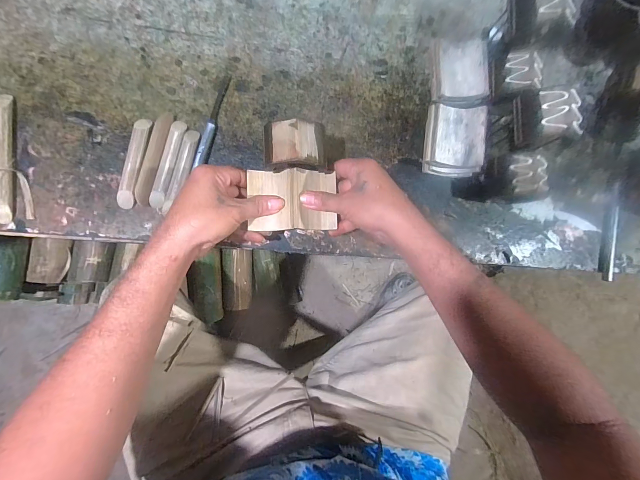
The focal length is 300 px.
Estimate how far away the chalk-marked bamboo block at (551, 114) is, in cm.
38.5
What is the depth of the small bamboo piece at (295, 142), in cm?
32.4
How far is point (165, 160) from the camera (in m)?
0.385
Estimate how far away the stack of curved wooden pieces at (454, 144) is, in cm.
44.2
